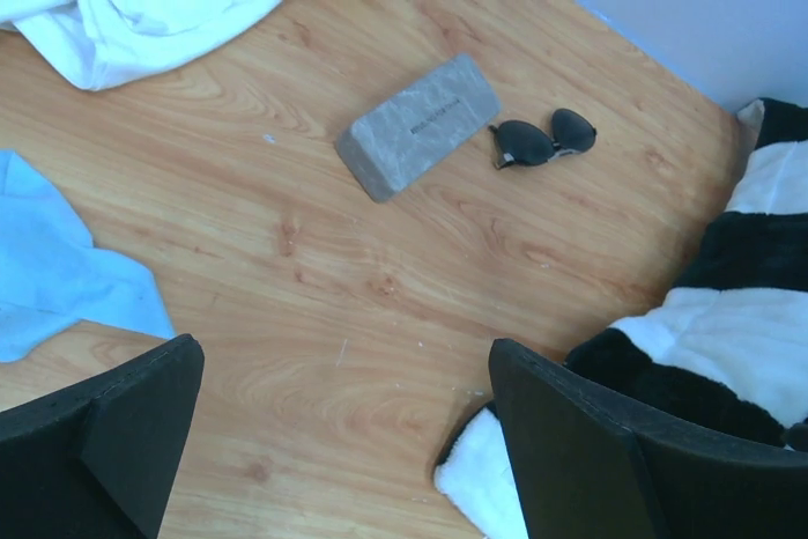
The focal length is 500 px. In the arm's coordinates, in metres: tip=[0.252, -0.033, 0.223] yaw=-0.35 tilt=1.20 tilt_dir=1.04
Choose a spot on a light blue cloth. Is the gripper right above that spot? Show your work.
Light blue cloth: at (51, 282)
Spot straight below the gripper: (214, 388)
Error right in the picture: about -0.105 m
Error up in the picture: about 0.057 m
Picture right, in the arm's axes = (cos(yaw), sin(yaw)) = (cos(-0.35), sin(-0.35)) = (0.939, -0.343)
Picture up, in the arm's axes = (-sin(yaw), cos(yaw)) = (0.343, 0.939)
Move = error right * picture right + error up * picture up = -0.105 * (0.939, -0.343) + 0.057 * (0.343, 0.939) = (-0.079, 0.090) m
Target = tip + move = (0.252, -0.033) + (-0.079, 0.090) = (0.173, 0.057) m
Distance to move = sqrt((-0.079)^2 + 0.090^2) = 0.120 m
Lined up (within 0.02 m)? 0.120 >= 0.02, so no
